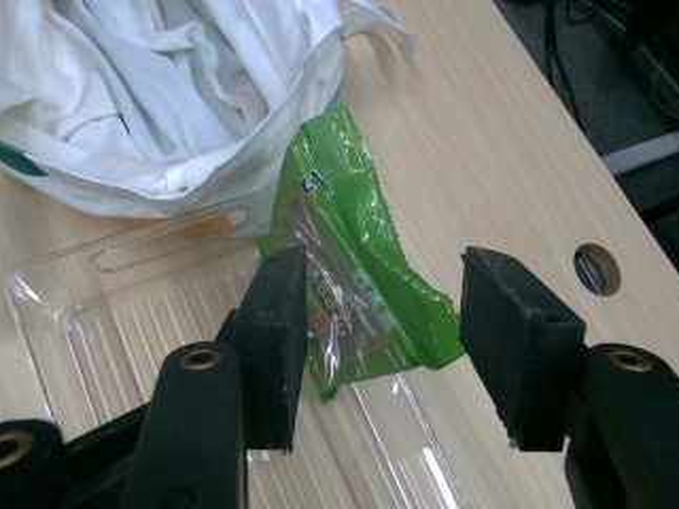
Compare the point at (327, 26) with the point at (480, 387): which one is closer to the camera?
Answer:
the point at (327, 26)
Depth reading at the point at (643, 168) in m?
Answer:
~1.395 m
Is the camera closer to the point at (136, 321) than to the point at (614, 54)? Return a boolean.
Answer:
true
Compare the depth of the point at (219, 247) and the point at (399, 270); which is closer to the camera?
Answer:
the point at (399, 270)
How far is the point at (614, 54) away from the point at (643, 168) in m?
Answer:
~0.458 m
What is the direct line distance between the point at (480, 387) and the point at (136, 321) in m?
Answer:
~0.238 m
